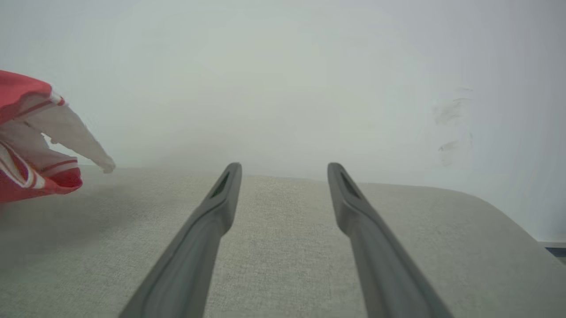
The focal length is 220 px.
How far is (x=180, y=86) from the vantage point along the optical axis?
0.570 m

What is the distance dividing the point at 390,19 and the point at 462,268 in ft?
1.593

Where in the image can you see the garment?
(40, 146)

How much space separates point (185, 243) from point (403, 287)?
0.207 feet

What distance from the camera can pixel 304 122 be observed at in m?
0.568

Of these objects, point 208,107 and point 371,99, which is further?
point 208,107

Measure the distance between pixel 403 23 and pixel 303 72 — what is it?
0.239 meters

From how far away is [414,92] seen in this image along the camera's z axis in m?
0.510

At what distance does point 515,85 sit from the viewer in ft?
1.558

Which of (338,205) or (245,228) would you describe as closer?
(338,205)

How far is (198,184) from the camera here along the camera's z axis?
399 millimetres

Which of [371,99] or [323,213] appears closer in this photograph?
[323,213]

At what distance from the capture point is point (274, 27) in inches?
19.44

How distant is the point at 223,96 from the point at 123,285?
1.506 ft

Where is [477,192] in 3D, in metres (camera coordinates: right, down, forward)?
(0.551, 0.102, 0.585)

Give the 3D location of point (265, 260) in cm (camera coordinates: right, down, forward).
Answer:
(-1.8, 11.8, 24.3)

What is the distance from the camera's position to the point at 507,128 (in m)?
0.512

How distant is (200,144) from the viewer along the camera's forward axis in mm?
628
